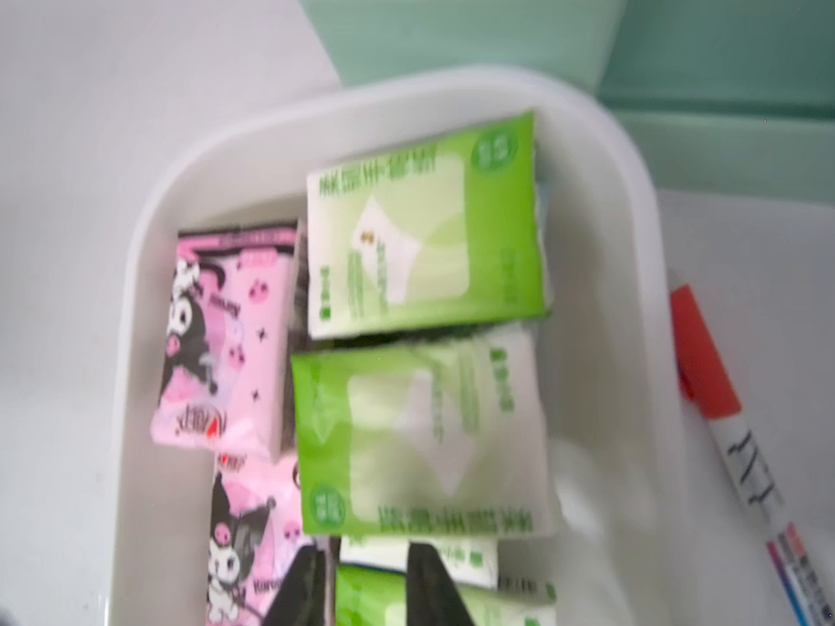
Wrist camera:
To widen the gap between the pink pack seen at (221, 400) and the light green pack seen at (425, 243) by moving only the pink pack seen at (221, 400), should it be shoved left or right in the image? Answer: left
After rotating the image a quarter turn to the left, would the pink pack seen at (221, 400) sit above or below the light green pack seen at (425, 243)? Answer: below
